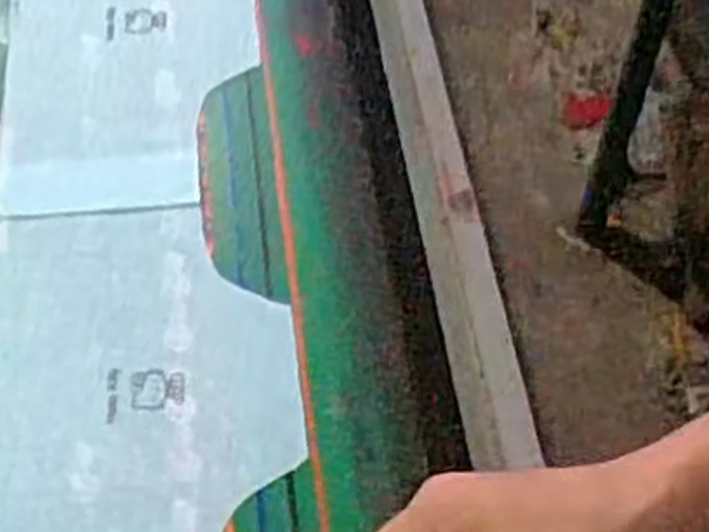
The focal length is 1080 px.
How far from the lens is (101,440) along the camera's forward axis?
561mm

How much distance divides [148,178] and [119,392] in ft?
0.472

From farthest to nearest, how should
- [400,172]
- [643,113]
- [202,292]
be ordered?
[643,113] → [400,172] → [202,292]

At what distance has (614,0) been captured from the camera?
2235mm

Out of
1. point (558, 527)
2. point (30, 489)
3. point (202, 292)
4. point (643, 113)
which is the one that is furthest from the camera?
point (643, 113)

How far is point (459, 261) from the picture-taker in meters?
0.660

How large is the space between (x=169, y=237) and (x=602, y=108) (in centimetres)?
144.4

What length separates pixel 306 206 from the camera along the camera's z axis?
65.4 centimetres

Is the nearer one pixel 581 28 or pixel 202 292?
pixel 202 292

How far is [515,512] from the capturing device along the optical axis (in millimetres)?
446

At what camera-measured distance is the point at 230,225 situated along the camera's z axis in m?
0.652

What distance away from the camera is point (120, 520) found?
53.6 centimetres

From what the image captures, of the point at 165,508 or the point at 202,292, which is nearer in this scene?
the point at 165,508

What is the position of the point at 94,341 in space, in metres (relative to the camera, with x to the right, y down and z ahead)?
(-0.142, 0.041, 0.590)

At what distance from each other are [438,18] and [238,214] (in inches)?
62.37

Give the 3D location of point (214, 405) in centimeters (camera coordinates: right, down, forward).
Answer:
(-7.4, 7.3, 57.1)

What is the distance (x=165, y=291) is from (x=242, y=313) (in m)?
0.045

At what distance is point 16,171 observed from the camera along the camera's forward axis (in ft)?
2.147

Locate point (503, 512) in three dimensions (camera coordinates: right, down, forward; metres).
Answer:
(0.061, 0.101, 0.448)

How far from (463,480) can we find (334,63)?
35.5 centimetres

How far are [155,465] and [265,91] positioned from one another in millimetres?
267

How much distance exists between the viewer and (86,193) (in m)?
0.648
